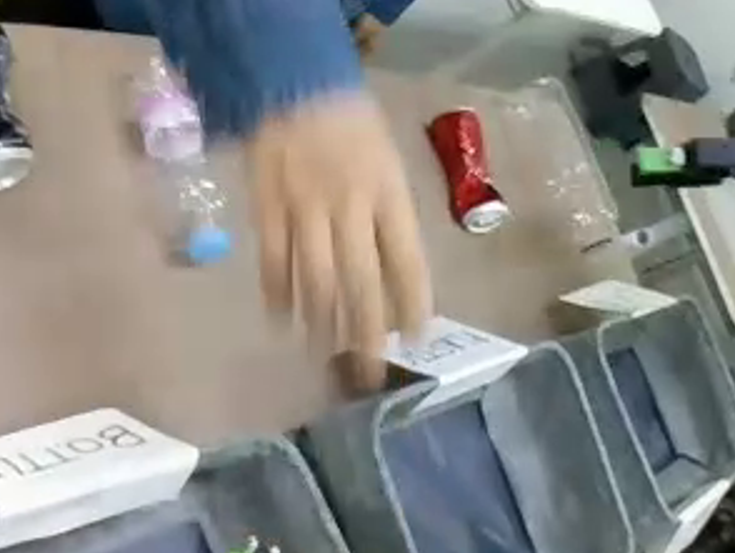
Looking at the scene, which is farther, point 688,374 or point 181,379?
point 688,374

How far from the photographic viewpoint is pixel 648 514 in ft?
2.776

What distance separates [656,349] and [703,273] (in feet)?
3.257

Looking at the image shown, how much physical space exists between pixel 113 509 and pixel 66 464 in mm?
41

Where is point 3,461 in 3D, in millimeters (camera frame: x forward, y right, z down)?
(486, -210, 101)

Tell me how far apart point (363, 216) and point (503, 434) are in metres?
0.432

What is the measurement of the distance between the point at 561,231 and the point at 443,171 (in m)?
0.214

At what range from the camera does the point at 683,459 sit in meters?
1.080

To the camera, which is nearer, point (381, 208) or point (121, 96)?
point (381, 208)

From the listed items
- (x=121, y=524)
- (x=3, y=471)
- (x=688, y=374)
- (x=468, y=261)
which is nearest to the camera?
(x=3, y=471)

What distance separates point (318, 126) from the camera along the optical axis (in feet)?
1.567

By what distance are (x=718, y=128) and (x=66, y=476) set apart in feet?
6.973

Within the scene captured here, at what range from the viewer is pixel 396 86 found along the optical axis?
997mm

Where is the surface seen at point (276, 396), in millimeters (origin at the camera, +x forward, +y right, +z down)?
(700, -72, 92)

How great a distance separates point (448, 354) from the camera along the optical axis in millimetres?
742

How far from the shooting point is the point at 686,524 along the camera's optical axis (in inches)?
33.96

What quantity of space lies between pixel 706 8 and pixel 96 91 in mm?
3523

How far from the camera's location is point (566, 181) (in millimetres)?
1179

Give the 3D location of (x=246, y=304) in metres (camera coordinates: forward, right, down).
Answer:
(0.719, -0.097, 0.021)

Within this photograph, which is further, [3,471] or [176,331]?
[176,331]

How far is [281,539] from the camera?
0.583m

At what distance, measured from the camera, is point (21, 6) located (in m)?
0.870

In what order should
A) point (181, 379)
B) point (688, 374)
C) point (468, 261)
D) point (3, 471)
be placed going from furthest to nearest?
point (688, 374) → point (468, 261) → point (181, 379) → point (3, 471)
